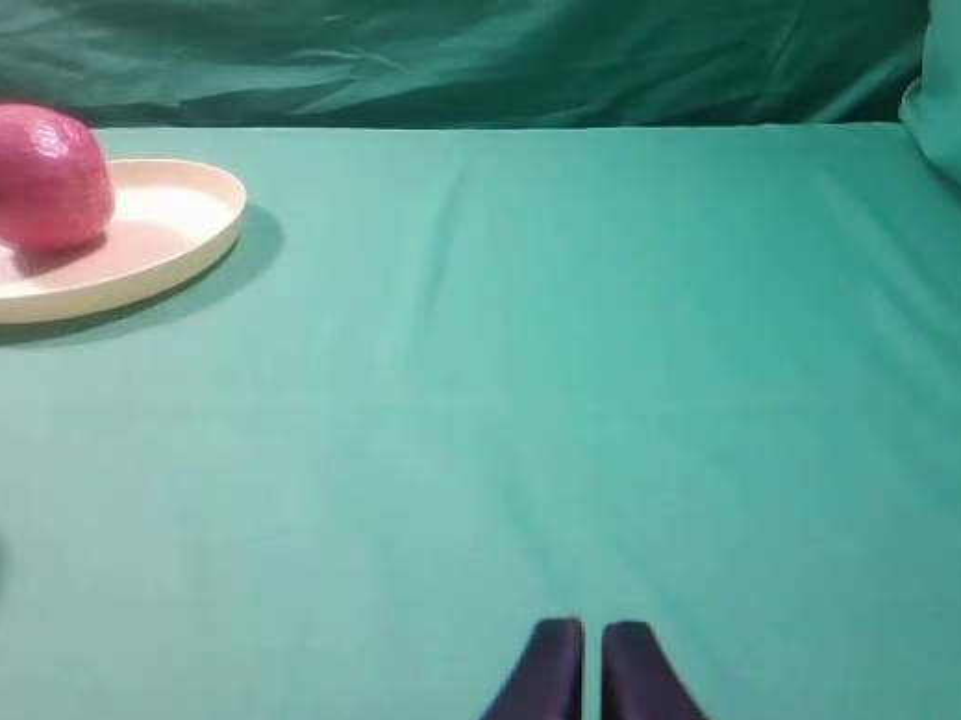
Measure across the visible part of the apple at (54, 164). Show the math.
Actual size ≈ 7.4 cm
Endpoints: (54, 111), (54, 250)
Size in pixels = 250 - 111 = 139 px
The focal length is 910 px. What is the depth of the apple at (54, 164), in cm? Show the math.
Depth = focal length * actual size / size in pixels = 910 * 7.4 / 139 = 48.4 cm
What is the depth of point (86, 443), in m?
0.39
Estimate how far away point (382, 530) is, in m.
0.34
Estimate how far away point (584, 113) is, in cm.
71.2
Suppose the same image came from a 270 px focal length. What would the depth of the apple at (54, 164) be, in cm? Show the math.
Depth = focal length * actual size / size in pixels = 270 * 7.4 / 139 = 14.4 cm
